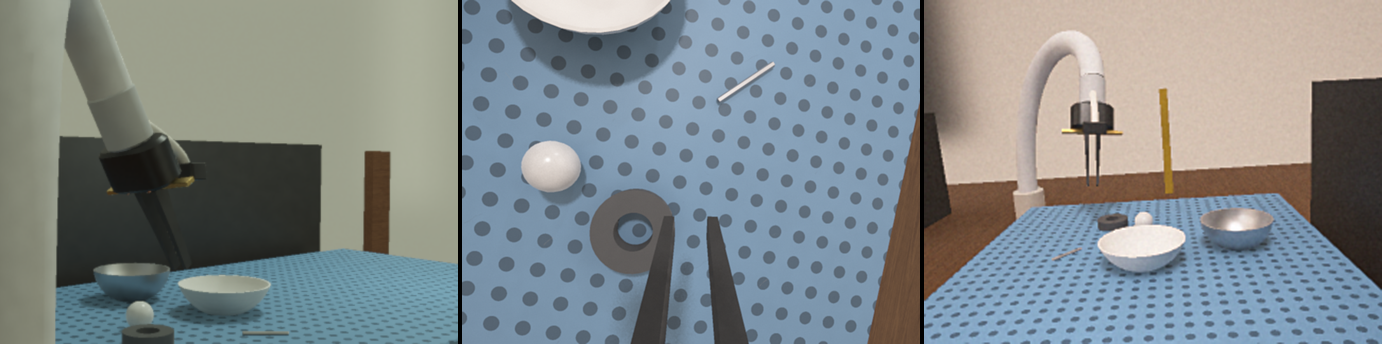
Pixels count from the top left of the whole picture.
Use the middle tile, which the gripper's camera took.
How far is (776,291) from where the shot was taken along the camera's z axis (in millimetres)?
225

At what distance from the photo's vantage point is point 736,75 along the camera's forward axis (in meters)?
0.220

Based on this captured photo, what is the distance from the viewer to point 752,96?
0.222 metres

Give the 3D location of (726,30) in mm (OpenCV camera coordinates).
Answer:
(34, -133, 219)

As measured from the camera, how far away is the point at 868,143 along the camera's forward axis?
23.6 cm

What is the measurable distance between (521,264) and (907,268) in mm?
1570

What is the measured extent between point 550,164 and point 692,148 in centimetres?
11.4

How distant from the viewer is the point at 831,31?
231mm

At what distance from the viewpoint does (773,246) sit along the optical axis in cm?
22.5

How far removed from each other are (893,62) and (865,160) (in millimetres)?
106

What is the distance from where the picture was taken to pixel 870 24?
236mm

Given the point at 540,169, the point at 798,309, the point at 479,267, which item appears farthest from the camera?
the point at 798,309

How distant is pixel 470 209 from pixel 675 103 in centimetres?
19.5

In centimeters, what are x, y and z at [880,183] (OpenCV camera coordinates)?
(19.5, 1.1, 23.8)

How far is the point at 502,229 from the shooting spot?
19.6 centimetres

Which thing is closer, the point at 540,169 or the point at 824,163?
the point at 540,169

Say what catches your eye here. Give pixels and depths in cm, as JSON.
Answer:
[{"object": "ball", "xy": [551, 166], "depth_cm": 16.5}]
